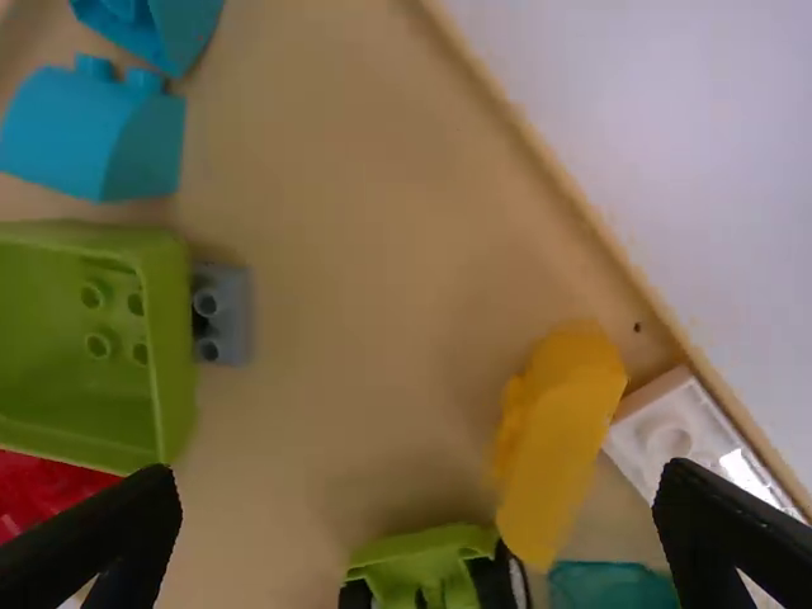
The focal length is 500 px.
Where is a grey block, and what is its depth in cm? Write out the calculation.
Pixel: (234, 317)
Opposite edges: (222, 264), (222, 364)
Apparent size = 364 - 264 = 100 px
True size ~ 3.4 cm
Distance from the camera = focal length * true size / apparent size = 500 * 3.4 / 100 = 17.0 cm
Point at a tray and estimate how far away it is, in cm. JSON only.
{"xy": [341, 253], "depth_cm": 15.5}
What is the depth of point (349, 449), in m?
0.181
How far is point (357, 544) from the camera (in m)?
0.196
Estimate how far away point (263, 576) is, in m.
0.213
